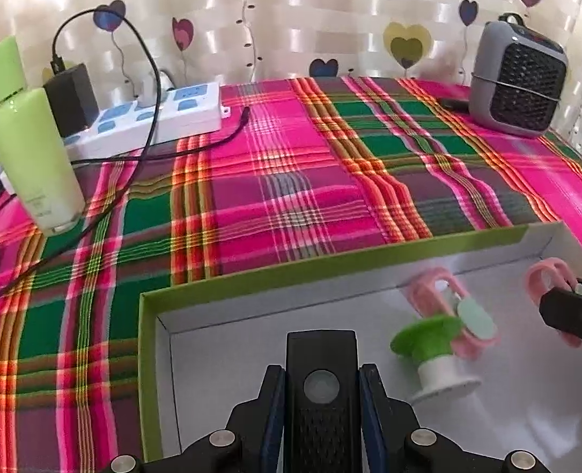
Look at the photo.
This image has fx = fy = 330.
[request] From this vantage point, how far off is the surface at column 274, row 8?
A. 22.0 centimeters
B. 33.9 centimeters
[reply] B. 33.9 centimeters
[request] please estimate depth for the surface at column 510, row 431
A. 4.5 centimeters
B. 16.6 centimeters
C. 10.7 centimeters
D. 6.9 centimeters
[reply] C. 10.7 centimeters
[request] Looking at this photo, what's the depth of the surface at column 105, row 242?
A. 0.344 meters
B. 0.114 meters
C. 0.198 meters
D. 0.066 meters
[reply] C. 0.198 meters
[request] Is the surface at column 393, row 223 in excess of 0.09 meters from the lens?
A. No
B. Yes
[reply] B. Yes
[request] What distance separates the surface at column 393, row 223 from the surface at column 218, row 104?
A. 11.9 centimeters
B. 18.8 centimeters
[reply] B. 18.8 centimeters
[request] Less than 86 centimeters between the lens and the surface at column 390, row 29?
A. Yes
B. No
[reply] A. Yes
